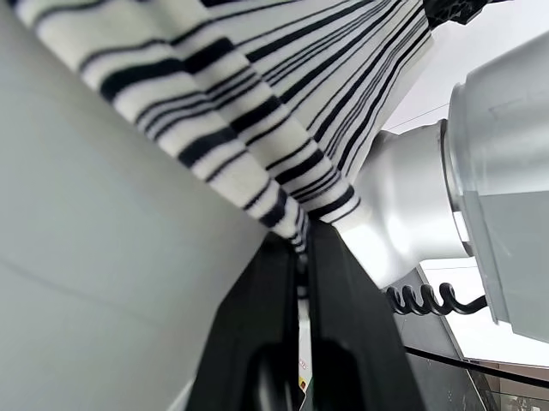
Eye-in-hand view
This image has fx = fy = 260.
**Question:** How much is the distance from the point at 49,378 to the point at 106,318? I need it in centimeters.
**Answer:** 1.8cm

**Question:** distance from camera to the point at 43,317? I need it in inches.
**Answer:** 2.5in

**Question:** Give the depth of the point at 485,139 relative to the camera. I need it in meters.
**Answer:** 0.101m

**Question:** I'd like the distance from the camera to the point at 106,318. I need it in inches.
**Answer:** 2.9in

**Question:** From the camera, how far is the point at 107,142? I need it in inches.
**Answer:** 2.8in

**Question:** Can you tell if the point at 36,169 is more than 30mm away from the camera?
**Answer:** yep

